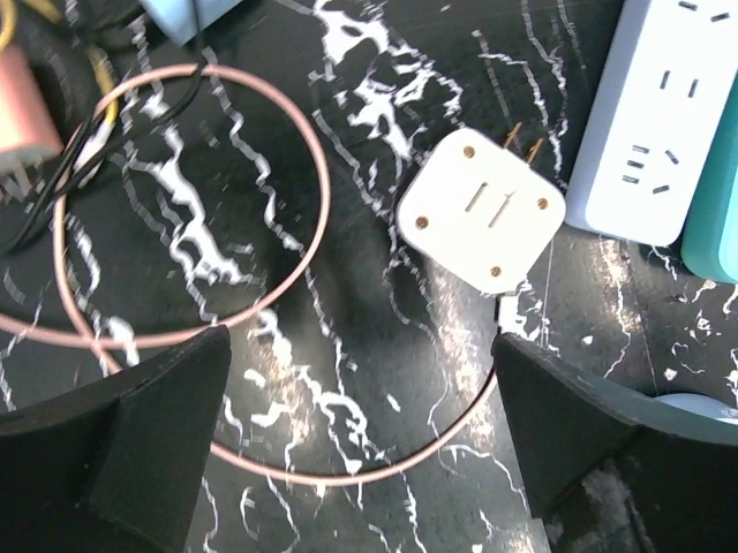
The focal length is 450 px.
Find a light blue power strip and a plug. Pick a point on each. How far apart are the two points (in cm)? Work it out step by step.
Light blue power strip: at (710, 230), depth ≈ 19.4 cm
Plug: at (477, 212), depth ≈ 19.6 cm
Offset across the image ≈ 10.2 cm
Depth offset = 19.6 − 19.4 = 0.2 cm
Straight-line distance = √(offset across the image² + depth offset²) = √(10.2² + 0.2²) = 10.2 cm
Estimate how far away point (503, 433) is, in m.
0.230
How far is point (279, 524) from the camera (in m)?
0.232
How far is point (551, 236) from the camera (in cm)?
19.9
